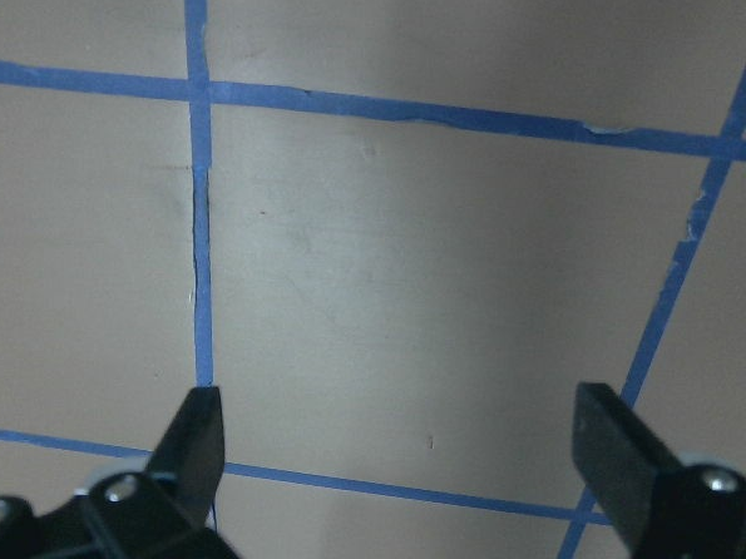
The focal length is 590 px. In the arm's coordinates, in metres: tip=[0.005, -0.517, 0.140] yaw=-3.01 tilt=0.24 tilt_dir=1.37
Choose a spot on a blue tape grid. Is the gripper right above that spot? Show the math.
Blue tape grid: at (196, 89)
Spot straight below the gripper: (406, 214)
Error right in the image ≈ -0.097 m
Error up in the image ≈ 0.061 m
Image right, in the arm's axes = (cos(yaw), sin(yaw)) = (cos(-3.01), sin(-3.01)) = (-0.991, -0.131)
Image up, in the arm's axes = (-sin(yaw), cos(yaw)) = (0.131, -0.991)
Move = error right × image right + error up × image up = -0.097 × (-0.991, -0.131) + 0.061 × (0.131, -0.991) = (0.104, -0.048) m
Target = tip + move = (0.005, -0.517) + (0.104, -0.048) = (0.109, -0.565) m
Distance to move = √(0.104² + (-0.048)²) = 0.115 m
Lined up (within 0.02 m)? 0.115 ≥ 0.02, so no
